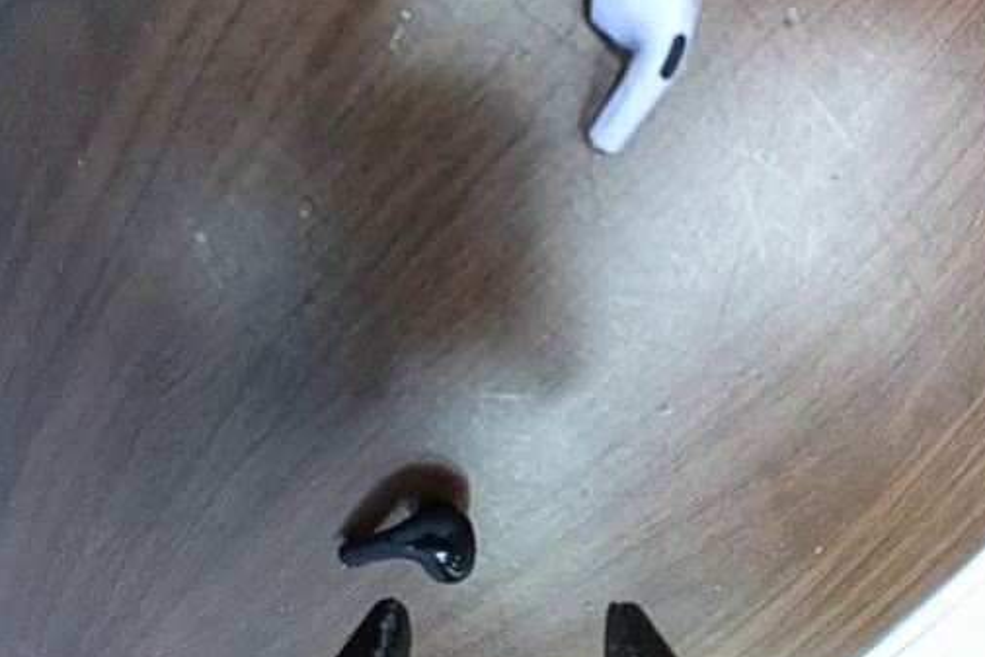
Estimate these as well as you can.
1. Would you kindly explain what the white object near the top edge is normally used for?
It looks like a wireless earbud, which is normally worn in the ear to listen to audio or take calls.
2. In the left-right direction, how far is the white earbud located at column 644, row 47 from the fingers? No need to be exact. Say it as you would aloud.
right: two centimetres
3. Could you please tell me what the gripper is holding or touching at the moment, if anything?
The gripper's jaws are open and don't appear to be holding anything.
4. from the fingertips, is the black earbud located at column 416, row 546 under 2 centimetres away
Write 1 for yes and 0 for no.
0
5. Question for the scene: gripper goes 8 centimetres ahead in its facing direction — is the white earbud located at column 644, row 47 still beyond it? Write 1 for yes and 0 for no.
0
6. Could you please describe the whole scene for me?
The photo looks down on a brown wood-grain surface with light reflections and some scratches and specks. A white earbud is partly cut off at the top, and a glossy black earbud lies near the bottom. Two dark gripper tips show at the bottom edge, and a white area is visible in the lower right corner.
